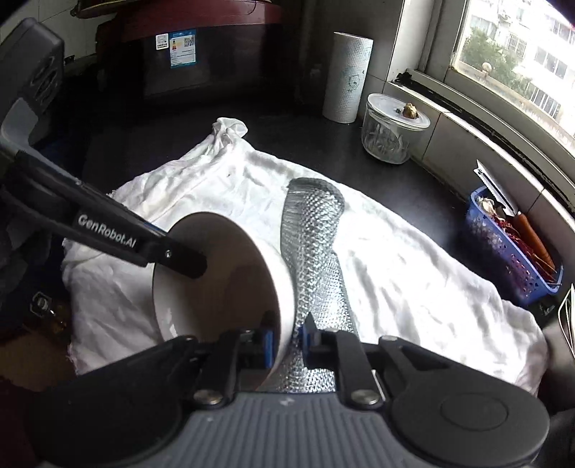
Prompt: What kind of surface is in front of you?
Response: It's a dark countertop by a window, partly covered by a white cloth.

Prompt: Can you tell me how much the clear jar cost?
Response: No, I can't tell its price.

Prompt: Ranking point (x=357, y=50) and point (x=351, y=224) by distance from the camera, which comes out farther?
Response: point (x=357, y=50)

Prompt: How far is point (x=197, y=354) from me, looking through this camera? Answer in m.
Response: 0.077

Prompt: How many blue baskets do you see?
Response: Just one.

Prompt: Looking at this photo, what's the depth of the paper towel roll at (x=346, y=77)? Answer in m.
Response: 0.388

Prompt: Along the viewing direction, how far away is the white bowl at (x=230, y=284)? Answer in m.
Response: 0.149

